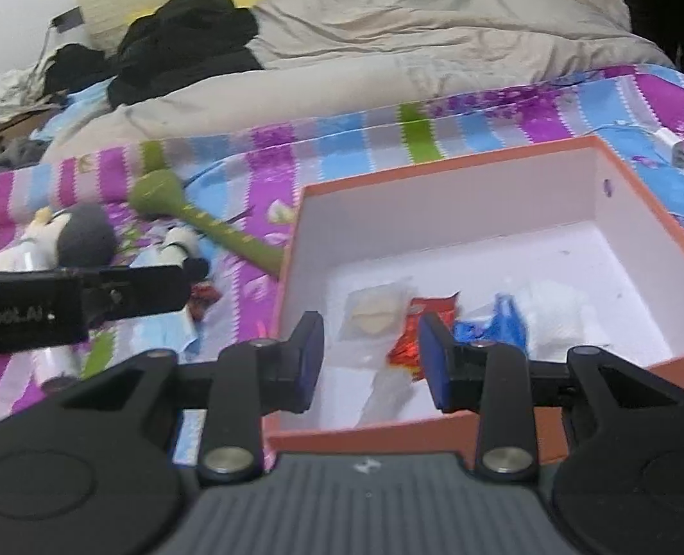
<question>How much distance separates the camera from pixel column 638, row 71? Round it. Answer in a sentence.</question>
<answer>Its depth is about 69 centimeters.</answer>
<question>What is the true 3D distance from pixel column 22, row 183 to pixel column 202, row 311? Round it. Answer in a sentence.</question>
<answer>It comes to 62 centimeters.</answer>
<question>What's the depth to pixel column 611, row 103? Round it. Tell me briefly.</question>
<answer>About 63 centimeters.</answer>
